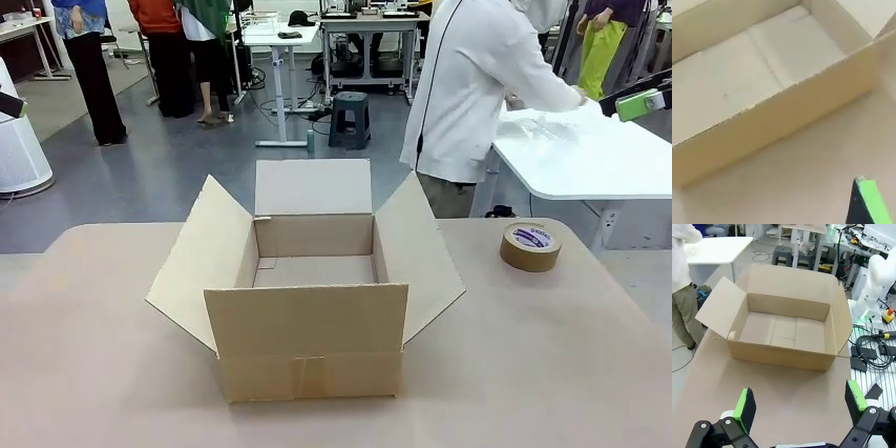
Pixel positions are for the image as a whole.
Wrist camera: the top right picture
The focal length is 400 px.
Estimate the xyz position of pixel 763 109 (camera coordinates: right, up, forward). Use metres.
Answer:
(-0.027, 0.003, 0.524)

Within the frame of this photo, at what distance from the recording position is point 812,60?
2.228 feet

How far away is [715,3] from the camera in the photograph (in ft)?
2.194

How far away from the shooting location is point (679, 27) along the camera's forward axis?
0.667 meters

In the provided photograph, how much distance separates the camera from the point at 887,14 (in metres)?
0.527

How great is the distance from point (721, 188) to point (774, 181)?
3.11 inches

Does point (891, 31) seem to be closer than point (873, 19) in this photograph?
No

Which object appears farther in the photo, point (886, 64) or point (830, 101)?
point (886, 64)

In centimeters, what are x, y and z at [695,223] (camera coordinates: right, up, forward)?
(-12.4, -16.4, 55.1)

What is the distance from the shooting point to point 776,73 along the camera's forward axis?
2.225 ft

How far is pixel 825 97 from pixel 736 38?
25.1 cm

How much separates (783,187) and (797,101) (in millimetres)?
126

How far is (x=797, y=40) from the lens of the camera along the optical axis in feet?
2.325

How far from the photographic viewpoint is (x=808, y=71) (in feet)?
2.192

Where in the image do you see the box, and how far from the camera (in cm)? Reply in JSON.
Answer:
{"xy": [747, 67], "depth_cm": 69.4}

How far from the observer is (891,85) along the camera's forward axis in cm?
62.5

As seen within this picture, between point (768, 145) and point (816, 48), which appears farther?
point (816, 48)

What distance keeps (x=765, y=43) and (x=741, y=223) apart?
13.20 inches
